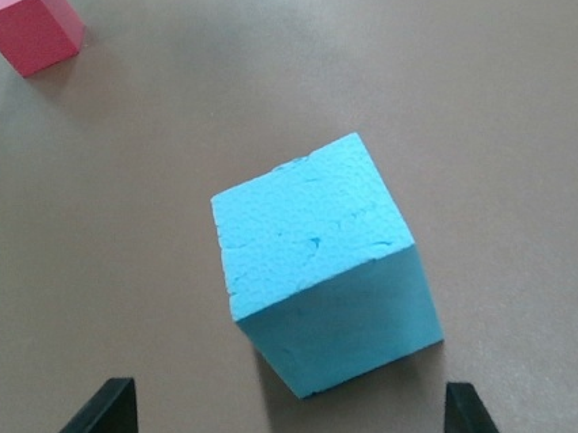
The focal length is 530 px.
shift to point the jaws at the block located at [324, 261]	right: 9 millimetres, then up: 41 millimetres
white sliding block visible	no
